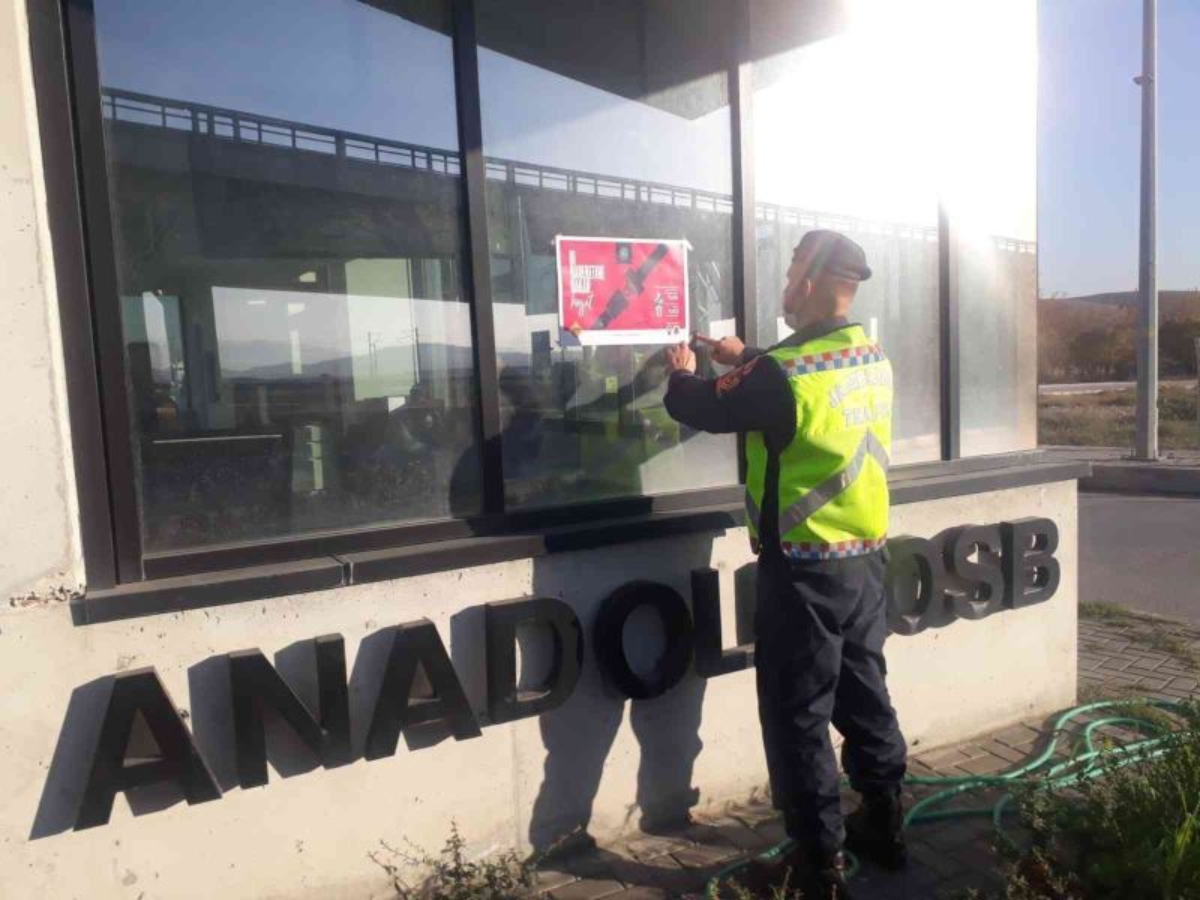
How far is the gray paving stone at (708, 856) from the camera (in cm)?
329.7
